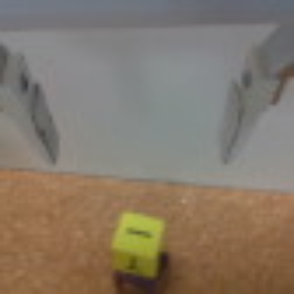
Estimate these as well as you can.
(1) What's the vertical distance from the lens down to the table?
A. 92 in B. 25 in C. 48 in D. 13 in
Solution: D.
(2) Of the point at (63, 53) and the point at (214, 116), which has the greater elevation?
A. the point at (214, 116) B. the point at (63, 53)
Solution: B.
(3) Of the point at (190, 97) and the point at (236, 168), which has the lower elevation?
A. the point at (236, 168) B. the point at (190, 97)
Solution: A.
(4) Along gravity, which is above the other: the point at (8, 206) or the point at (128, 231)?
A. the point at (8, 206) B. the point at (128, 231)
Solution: B.
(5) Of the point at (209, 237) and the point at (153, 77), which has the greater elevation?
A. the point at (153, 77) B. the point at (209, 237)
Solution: A.
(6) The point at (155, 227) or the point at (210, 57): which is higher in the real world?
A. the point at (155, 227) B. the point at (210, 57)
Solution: B.
